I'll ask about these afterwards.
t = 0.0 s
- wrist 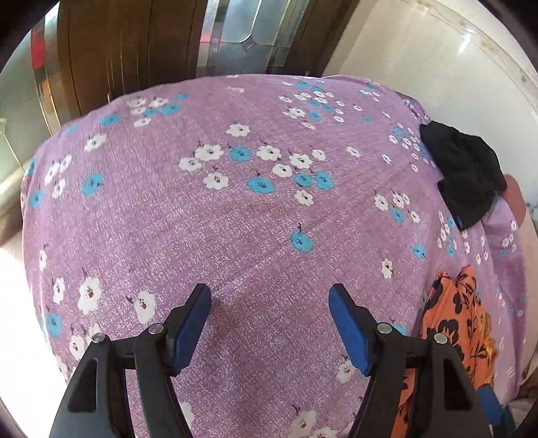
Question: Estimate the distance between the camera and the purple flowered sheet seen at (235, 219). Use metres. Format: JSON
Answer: {"result_m": 0.157}

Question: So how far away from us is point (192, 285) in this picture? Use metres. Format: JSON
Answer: {"result_m": 0.123}

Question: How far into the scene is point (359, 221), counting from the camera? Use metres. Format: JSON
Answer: {"result_m": 0.200}

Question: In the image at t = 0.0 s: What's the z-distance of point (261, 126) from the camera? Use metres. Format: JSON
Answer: {"result_m": 0.231}

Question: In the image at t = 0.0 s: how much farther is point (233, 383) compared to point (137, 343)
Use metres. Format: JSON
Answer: {"result_m": 0.040}

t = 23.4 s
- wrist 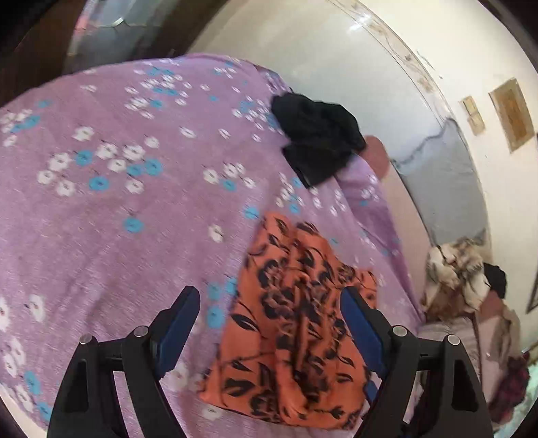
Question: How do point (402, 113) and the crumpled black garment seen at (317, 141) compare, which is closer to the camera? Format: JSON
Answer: {"result": "crumpled black garment seen at (317, 141)"}

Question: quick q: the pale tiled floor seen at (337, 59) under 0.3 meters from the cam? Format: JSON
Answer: {"result": false}

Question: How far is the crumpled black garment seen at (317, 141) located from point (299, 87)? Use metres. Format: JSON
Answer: {"result_m": 0.473}

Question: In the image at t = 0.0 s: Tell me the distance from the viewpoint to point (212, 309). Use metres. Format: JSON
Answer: {"result_m": 0.120}

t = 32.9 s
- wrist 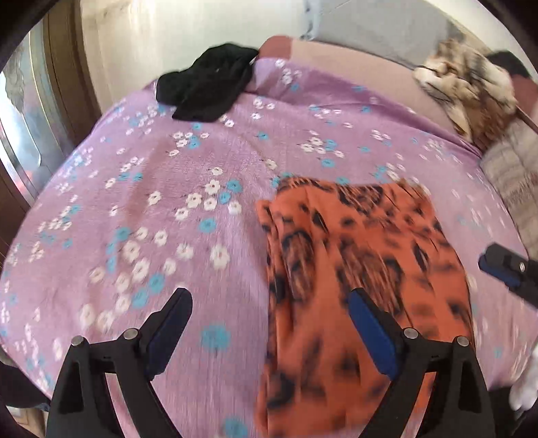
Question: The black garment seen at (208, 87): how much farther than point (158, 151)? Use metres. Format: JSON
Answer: {"result_m": 0.067}

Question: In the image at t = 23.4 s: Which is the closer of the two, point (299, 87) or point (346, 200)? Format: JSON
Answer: {"result": "point (346, 200)"}

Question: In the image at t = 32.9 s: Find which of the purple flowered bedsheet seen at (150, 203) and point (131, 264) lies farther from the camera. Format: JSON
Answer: {"result": "purple flowered bedsheet seen at (150, 203)"}

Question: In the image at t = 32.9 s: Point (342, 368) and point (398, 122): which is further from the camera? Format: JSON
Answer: {"result": "point (398, 122)"}

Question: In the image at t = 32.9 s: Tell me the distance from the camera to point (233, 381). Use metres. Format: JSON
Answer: {"result_m": 0.139}

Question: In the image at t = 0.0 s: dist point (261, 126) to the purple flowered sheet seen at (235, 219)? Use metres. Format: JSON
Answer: {"result_m": 0.134}

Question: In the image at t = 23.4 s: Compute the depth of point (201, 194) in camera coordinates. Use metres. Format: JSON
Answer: {"result_m": 0.251}

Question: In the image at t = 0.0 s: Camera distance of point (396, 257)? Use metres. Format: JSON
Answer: {"result_m": 0.193}

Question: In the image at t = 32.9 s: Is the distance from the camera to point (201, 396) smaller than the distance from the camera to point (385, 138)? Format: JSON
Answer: {"result": true}

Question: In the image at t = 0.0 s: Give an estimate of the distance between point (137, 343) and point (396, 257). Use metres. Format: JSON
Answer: {"result_m": 0.231}

